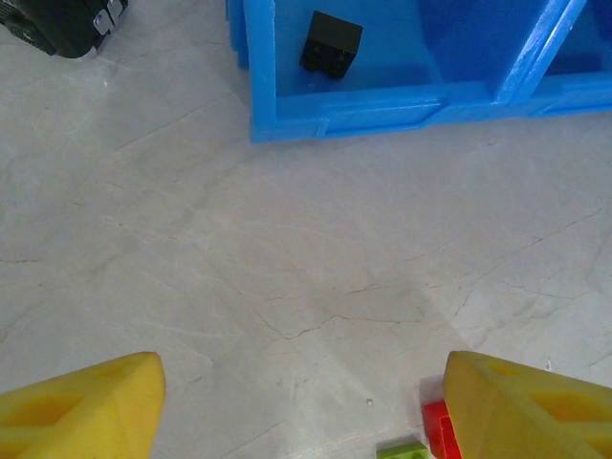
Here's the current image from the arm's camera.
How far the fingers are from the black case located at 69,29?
approx 21.1cm
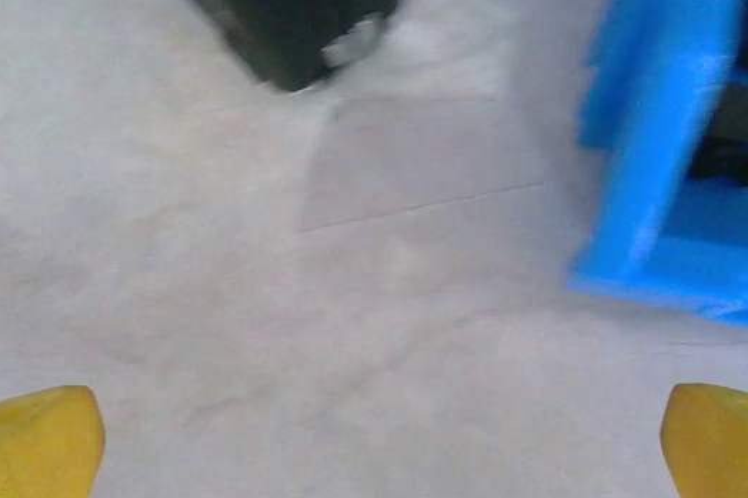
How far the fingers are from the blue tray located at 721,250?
approx 10.8cm
